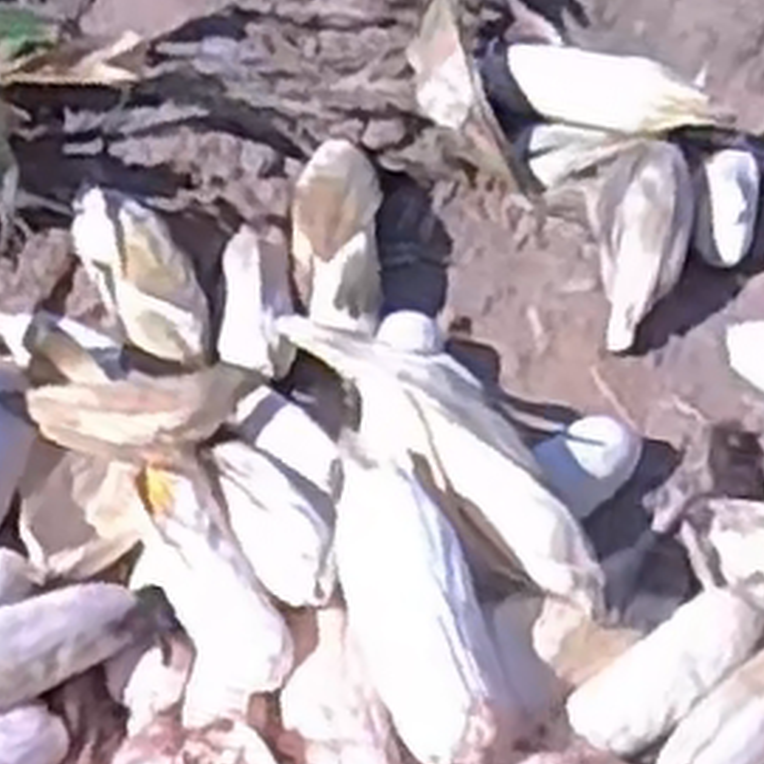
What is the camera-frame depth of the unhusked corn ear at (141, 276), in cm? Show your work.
Edges: (96, 186), (193, 366)
True span across the view ~ 15.5 cm
Span in pixels = sqrt((193 - 96)**2 + (366 - 186)**2) = 204 px
Focal length ~ 1620 px
Depth = focal length * true span / span in pixels = 1620 * 15.5 / 204 = 123.1 cm
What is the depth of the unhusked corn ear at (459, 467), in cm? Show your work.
Edges: (289, 316), (604, 608)
True span across the view ~ 29.0 cm
Span in pixels = sqrt((604 - 289)**2 + (608 - 316)**2) = 430 px
Depth = focal length * true span / span in pixels = 1620 * 29.0 / 430 = 109.3 cm
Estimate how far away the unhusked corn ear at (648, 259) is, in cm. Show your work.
Edges: (632, 146), (631, 349)
True span across the view ~ 16.6 cm
Span in pixels = sqrt((632 - 631)**2 + (349 - 146)**2) = 203 px
Depth = focal length * true span / span in pixels = 1620 * 16.6 / 203 = 132.5 cm
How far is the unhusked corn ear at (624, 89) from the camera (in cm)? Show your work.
Edges: (511, 79), (714, 108)
True span across the view ~ 18.1 cm
Span in pixels = sqrt((714 - 511)**2 + (108 - 79)**2) = 205 px
Depth = focal length * true span / span in pixels = 1620 * 18.1 / 205 = 143.0 cm
